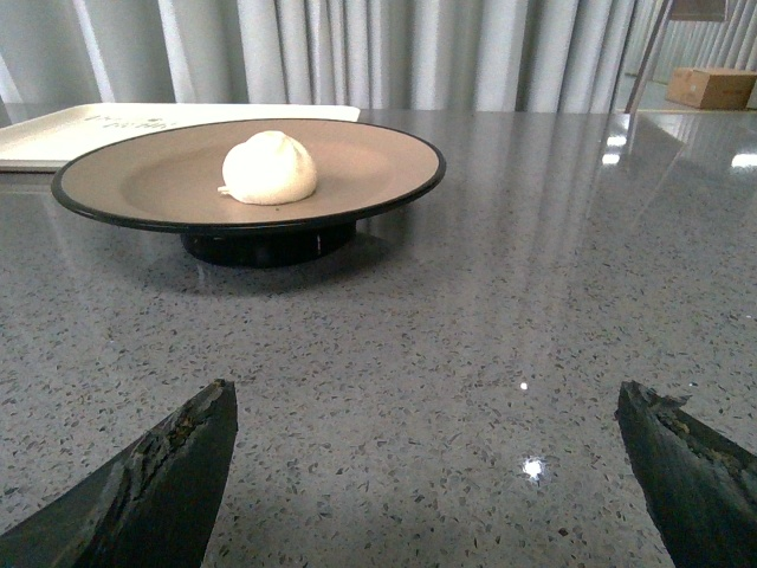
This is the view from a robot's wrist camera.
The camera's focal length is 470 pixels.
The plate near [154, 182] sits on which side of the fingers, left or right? From what I can see, left.
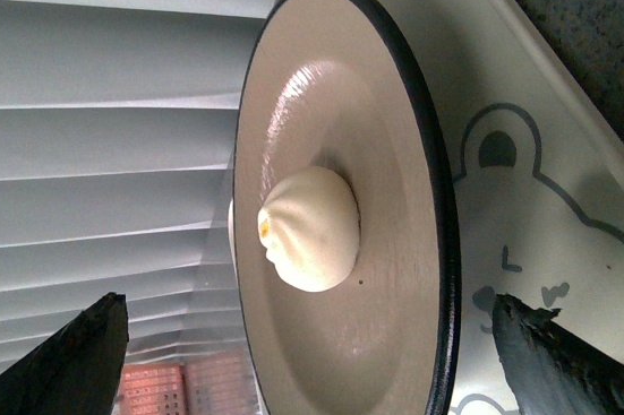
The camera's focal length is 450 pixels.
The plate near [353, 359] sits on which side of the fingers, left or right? From what I can see, right.
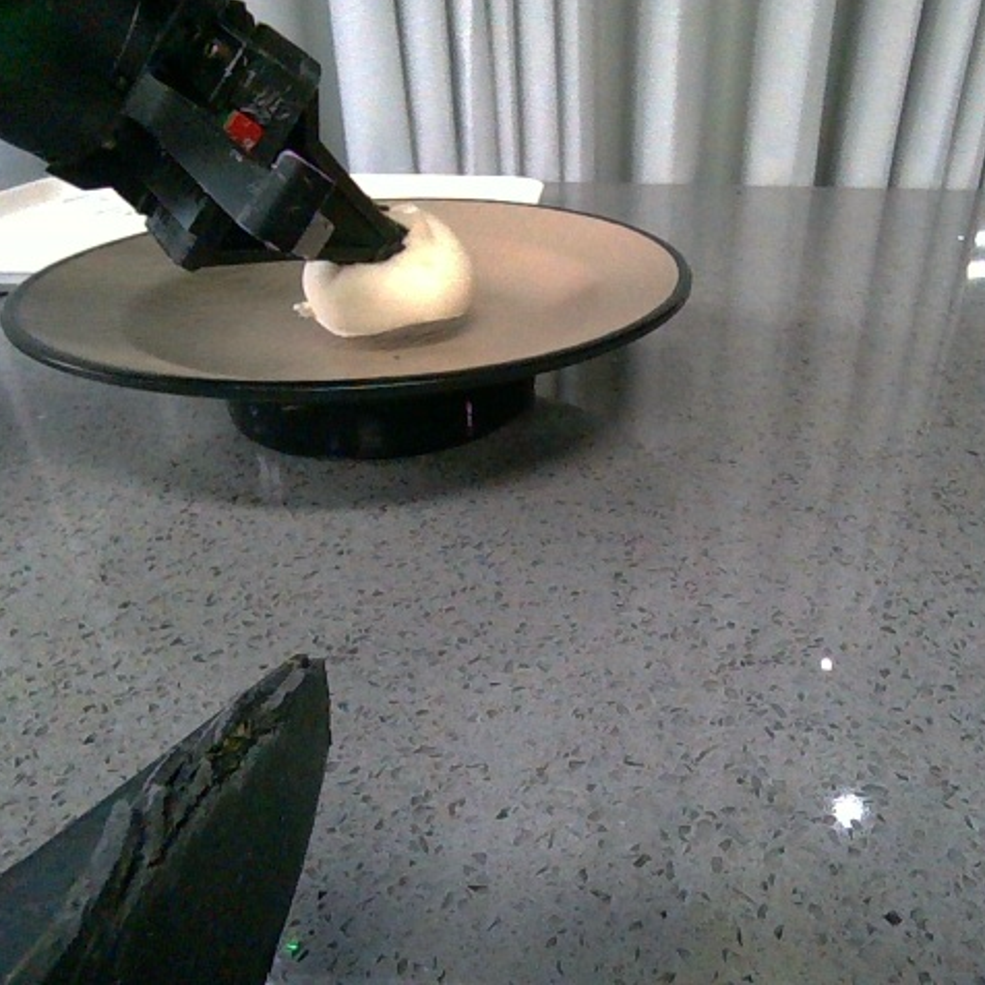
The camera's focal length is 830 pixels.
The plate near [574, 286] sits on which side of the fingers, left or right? From what I can see, left.
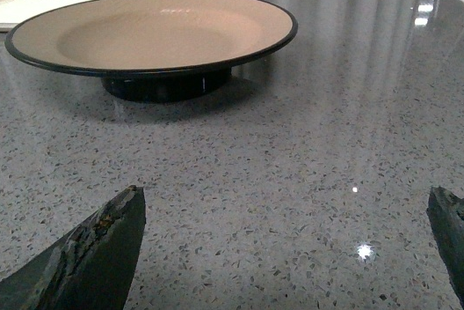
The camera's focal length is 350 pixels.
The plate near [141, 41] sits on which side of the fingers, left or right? From what I can see, left.
